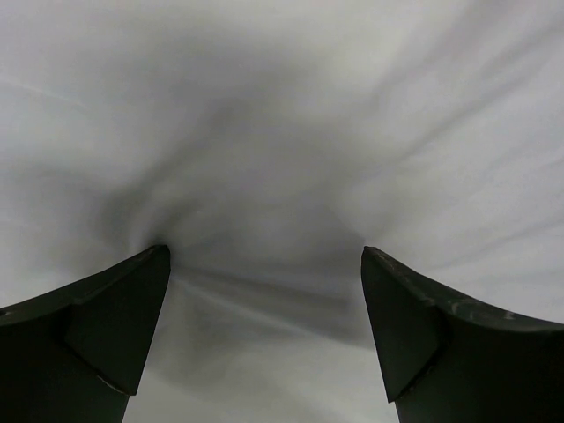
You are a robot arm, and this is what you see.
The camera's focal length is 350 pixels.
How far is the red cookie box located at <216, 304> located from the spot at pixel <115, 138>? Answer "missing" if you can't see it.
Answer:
missing
